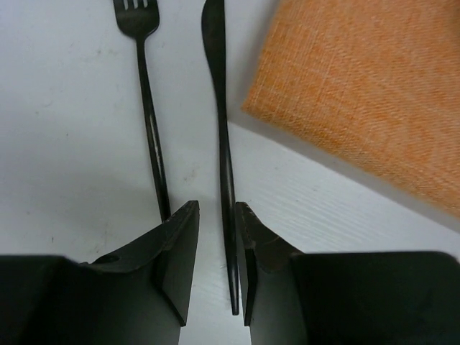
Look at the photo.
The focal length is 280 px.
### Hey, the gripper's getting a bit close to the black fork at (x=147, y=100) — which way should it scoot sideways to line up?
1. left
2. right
1

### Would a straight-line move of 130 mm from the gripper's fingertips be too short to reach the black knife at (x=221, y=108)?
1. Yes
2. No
2

